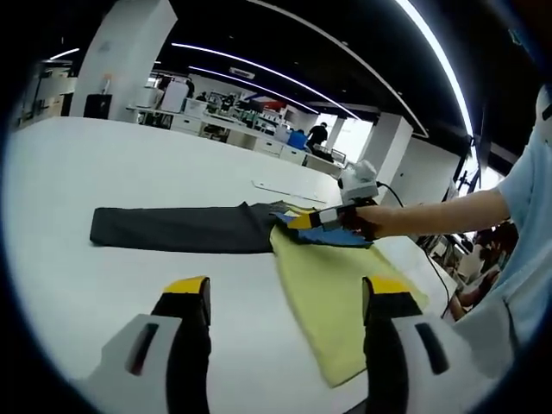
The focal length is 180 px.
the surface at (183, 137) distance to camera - 80 cm
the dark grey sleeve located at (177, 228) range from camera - 25 cm
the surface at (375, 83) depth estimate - 289 cm
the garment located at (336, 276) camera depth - 30 cm
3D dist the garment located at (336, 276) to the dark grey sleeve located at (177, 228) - 29 cm
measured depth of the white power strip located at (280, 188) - 63 cm
